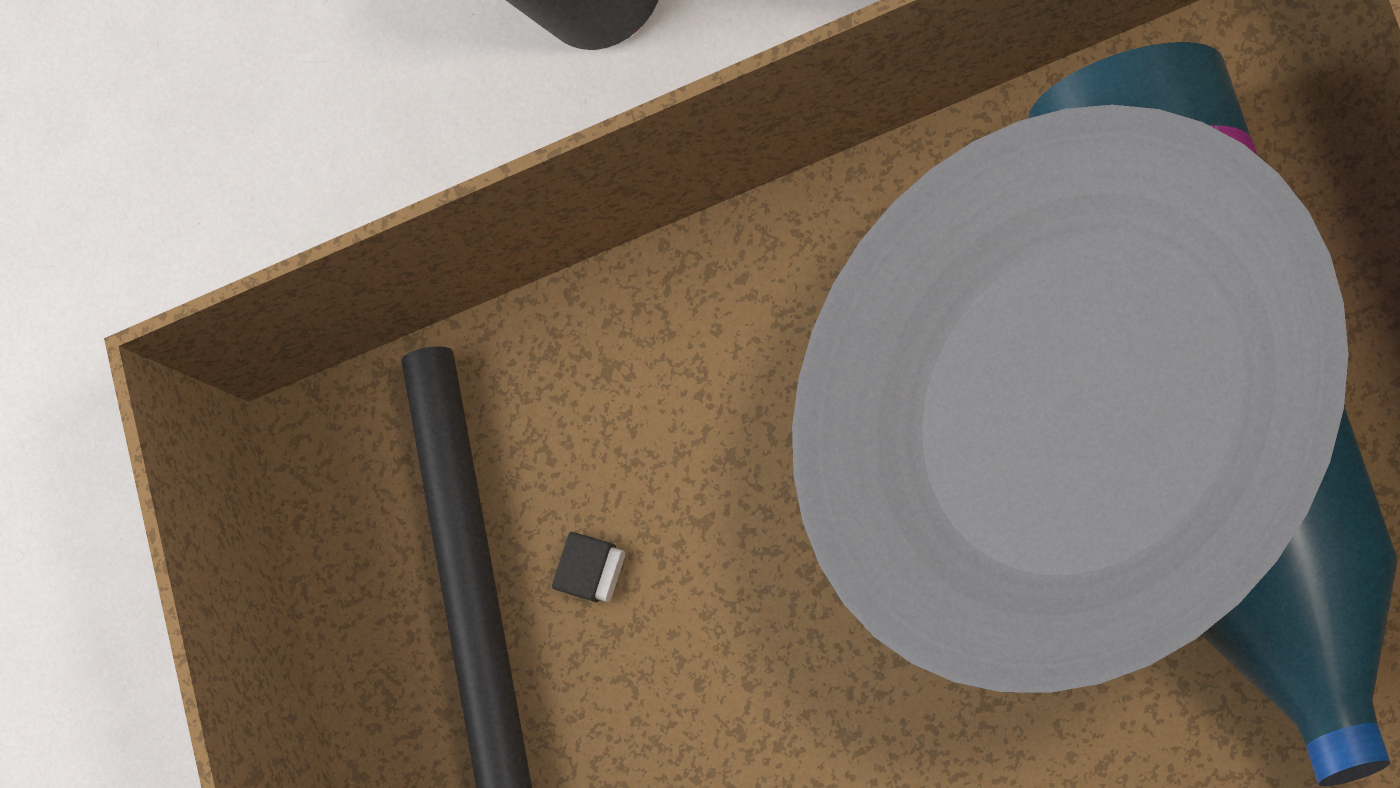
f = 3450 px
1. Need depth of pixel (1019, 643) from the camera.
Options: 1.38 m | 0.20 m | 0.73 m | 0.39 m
1.38 m
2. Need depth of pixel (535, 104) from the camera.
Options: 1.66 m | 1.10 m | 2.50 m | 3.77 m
1.66 m
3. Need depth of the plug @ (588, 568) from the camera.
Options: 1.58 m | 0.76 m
1.58 m
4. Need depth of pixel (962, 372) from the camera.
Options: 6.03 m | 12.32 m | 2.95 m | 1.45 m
1.45 m
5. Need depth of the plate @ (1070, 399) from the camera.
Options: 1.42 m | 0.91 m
1.42 m
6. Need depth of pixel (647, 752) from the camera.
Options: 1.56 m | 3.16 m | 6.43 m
1.56 m
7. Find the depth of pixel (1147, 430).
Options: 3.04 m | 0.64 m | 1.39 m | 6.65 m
1.39 m
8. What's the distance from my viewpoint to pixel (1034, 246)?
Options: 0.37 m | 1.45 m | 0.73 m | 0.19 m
1.45 m
